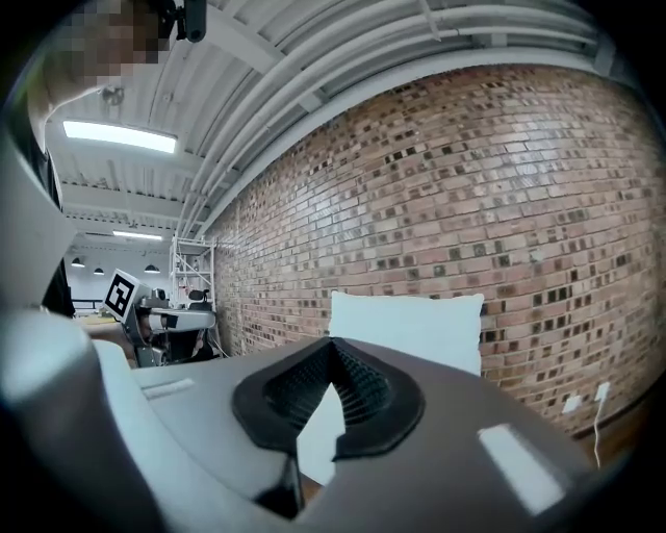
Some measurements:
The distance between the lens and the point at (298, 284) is 1035 millimeters.
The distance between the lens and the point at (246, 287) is 1459 millimeters.
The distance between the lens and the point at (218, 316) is 2001 millimeters.
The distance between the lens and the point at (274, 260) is 1202 millimeters.
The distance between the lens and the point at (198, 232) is 3168 millimeters.
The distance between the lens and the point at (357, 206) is 817 millimeters.
